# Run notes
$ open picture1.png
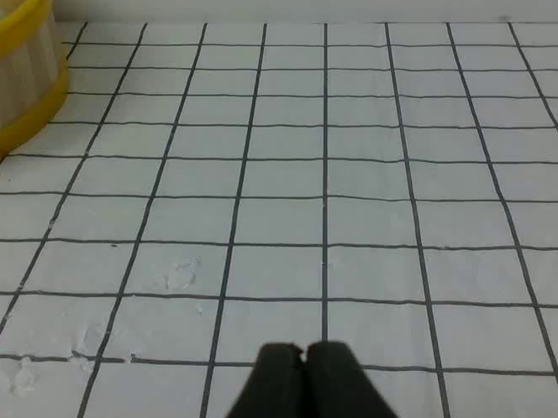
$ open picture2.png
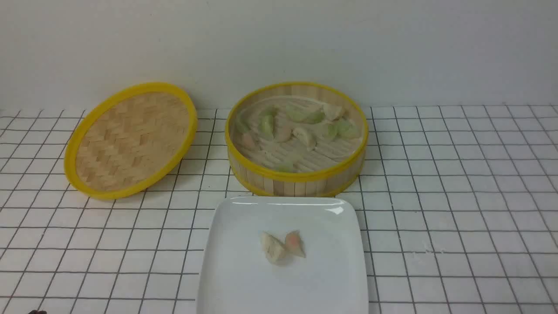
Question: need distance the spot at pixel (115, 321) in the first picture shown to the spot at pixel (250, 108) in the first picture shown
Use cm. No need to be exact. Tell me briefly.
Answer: Best guess: 20cm.

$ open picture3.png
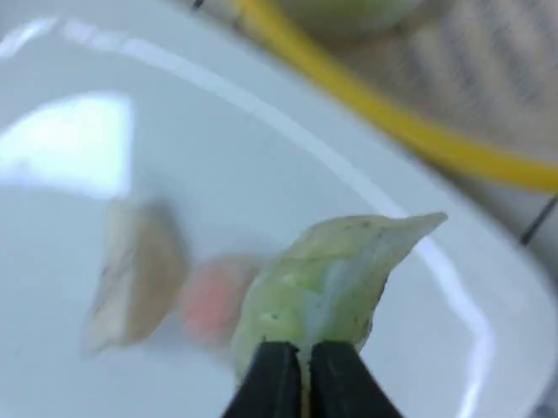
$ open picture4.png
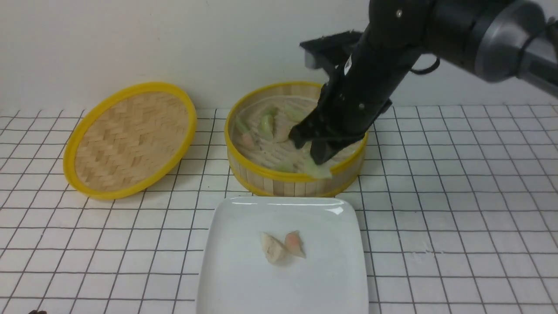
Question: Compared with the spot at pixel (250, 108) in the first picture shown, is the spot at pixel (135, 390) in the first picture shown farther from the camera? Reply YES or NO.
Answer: NO

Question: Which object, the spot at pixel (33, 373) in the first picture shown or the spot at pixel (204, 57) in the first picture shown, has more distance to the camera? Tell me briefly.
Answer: The spot at pixel (204, 57) in the first picture shown is the more distant one.

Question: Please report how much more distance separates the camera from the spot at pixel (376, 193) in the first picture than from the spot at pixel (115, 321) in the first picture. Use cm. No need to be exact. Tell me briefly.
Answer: Depth difference is 8cm.

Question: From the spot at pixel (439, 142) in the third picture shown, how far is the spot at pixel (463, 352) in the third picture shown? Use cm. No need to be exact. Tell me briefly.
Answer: They're about 9cm apart.

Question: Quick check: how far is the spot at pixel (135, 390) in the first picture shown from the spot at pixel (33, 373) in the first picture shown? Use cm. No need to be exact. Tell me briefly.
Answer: They're about 4cm apart.

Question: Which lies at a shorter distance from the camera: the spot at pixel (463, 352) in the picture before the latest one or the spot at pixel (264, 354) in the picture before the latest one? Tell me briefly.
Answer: That's the spot at pixel (264, 354) in the picture before the latest one.

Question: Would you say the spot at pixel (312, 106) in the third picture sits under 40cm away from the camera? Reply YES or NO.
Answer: YES

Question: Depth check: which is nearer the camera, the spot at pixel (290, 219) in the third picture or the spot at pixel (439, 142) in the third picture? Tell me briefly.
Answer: The closer one is the spot at pixel (439, 142) in the third picture.

